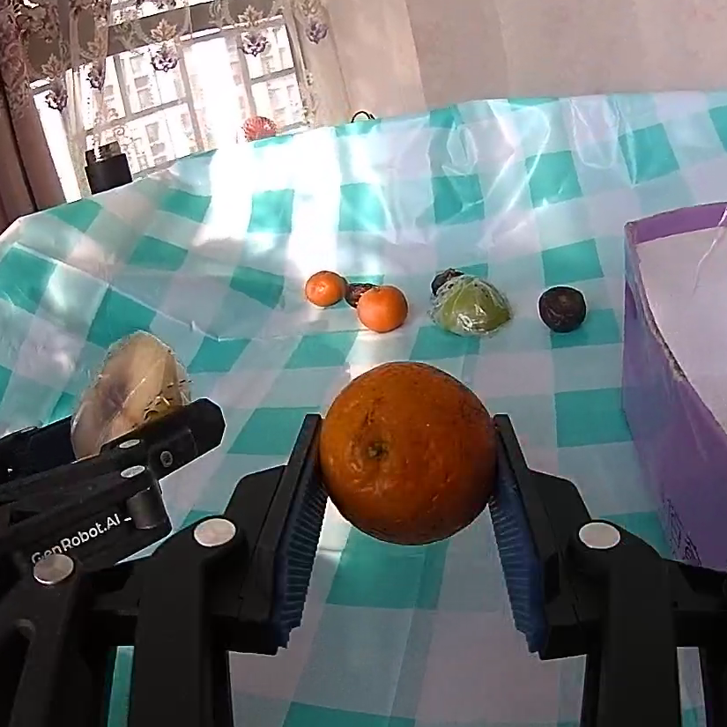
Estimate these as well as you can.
The real width of the orange at (404, 439) is roughly 3.4 cm.
The orange at (404, 439) appears at a camera distance of 9.7 cm.
